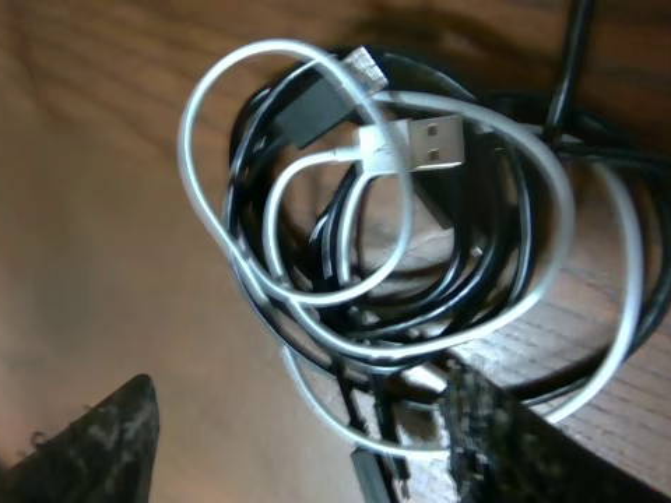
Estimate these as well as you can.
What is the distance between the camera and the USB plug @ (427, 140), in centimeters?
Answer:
11.5 centimeters
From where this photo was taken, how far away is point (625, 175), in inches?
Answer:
4.7 inches
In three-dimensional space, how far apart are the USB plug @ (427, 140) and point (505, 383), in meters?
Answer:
0.083 meters
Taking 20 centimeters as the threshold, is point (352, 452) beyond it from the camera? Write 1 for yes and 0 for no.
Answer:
0
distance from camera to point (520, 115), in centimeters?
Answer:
12.3 centimeters
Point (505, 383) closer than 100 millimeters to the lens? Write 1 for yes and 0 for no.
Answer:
0
